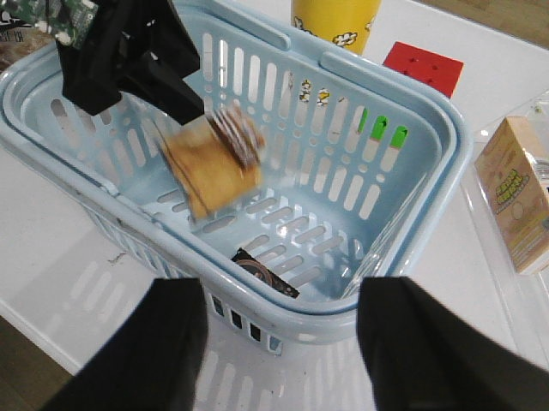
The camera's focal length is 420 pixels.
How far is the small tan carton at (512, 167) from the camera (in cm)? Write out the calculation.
Real size ≈ 15.8 cm
Opposite edges: (512, 116), (512, 259)
Size in pixels = 259 - 116 = 143 px
Distance = focal length * real size / size in pixels = 420 * 15.8 / 143 = 46.4 cm
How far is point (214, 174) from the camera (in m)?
0.385
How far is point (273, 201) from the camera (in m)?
0.484
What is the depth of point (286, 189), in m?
0.489
